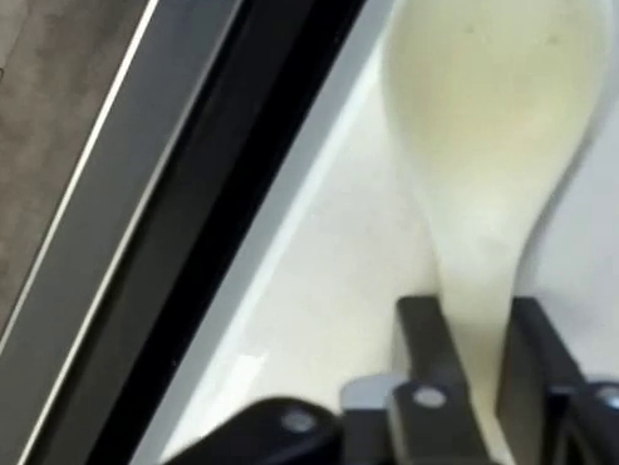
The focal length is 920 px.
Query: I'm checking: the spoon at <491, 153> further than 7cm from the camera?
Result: yep
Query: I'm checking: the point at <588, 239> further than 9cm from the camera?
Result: yep
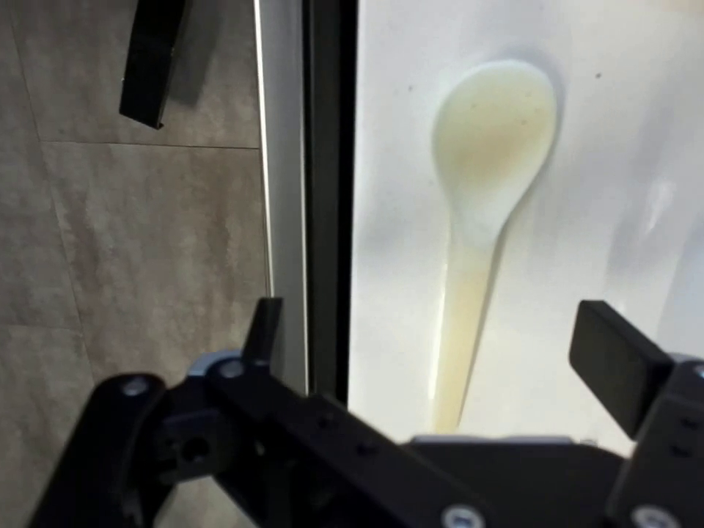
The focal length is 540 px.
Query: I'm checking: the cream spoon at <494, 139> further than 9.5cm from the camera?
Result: yep
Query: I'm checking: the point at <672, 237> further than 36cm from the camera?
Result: nope
